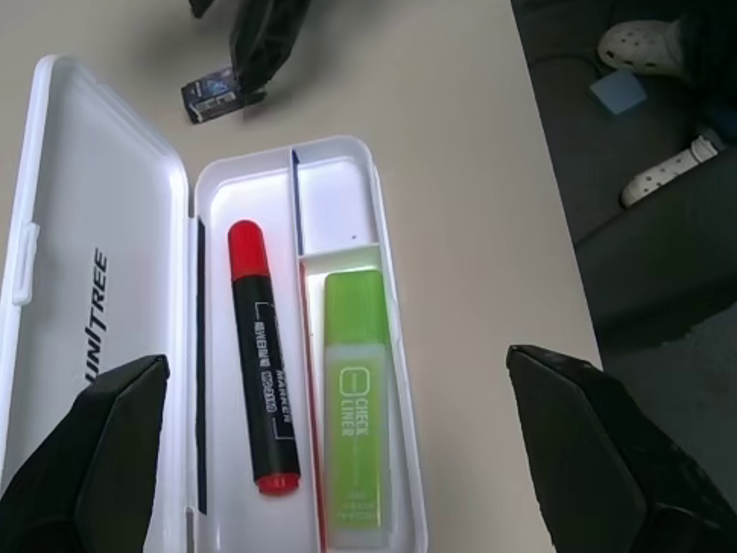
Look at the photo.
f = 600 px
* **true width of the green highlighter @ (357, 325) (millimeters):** 24
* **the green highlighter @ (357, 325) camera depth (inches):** 10
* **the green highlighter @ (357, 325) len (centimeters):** 11
